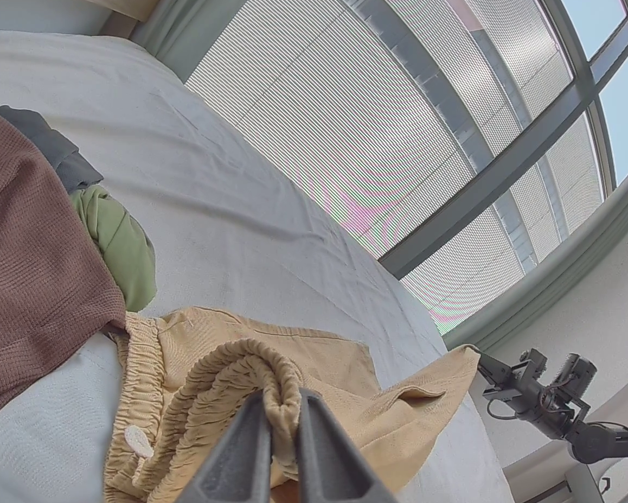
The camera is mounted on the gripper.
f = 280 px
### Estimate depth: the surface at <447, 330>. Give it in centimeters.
It's about 181.2 cm away.

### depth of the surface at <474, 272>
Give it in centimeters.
160.1 cm, roughly.

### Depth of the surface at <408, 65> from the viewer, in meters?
1.056 m from the camera.

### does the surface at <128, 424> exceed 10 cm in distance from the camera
yes

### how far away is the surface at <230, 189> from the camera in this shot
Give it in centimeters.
Close to 56.4 cm.

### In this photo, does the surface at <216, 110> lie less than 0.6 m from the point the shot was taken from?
no

